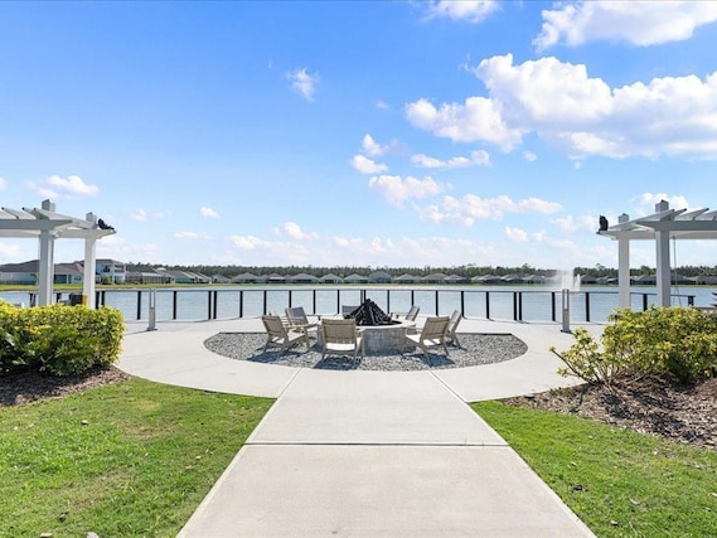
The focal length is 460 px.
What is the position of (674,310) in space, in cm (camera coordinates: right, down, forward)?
(437, 58, 641)

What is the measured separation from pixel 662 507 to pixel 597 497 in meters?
0.34

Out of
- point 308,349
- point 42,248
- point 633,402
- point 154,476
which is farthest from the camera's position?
point 42,248

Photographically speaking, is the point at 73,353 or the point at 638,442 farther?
the point at 73,353

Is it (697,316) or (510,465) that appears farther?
(697,316)

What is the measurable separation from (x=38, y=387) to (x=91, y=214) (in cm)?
780

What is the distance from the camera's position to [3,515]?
8.77 feet

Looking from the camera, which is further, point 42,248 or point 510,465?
point 42,248

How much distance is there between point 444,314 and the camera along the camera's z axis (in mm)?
17176

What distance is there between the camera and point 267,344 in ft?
30.2

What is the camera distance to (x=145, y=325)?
13155mm

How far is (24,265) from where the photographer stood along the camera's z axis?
5623cm

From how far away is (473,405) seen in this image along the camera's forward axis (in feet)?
16.7

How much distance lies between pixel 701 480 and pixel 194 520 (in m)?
3.32

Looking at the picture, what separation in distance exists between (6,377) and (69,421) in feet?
8.08

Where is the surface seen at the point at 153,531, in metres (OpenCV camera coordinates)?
(-1.11, 1.42, 2.50)

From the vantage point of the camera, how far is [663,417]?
4550 mm

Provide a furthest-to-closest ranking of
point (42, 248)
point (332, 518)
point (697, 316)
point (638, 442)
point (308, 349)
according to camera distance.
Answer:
point (42, 248), point (308, 349), point (697, 316), point (638, 442), point (332, 518)

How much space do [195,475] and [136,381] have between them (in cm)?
362

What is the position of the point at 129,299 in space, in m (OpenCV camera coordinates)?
(-11.75, 1.56, 23.70)

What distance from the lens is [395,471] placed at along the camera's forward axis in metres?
3.27

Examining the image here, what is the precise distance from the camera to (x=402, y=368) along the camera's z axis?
24.3ft

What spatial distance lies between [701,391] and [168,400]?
19.5ft
